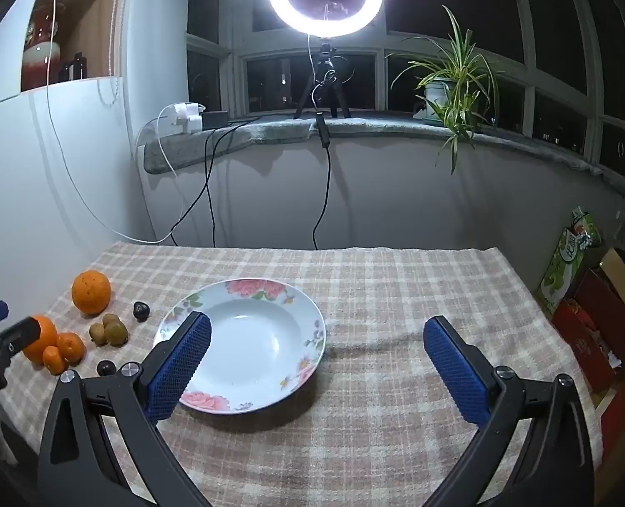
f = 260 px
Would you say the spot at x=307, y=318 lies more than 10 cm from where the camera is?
yes
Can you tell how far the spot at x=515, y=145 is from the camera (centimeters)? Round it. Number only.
40
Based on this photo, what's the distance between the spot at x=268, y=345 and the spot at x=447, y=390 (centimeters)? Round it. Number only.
18
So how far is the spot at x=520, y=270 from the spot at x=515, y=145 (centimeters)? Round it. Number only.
37
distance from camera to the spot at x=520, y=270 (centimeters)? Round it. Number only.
57
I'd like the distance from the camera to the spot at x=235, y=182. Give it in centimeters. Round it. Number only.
53
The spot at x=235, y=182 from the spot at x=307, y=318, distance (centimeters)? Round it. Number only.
39
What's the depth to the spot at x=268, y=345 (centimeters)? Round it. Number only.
25
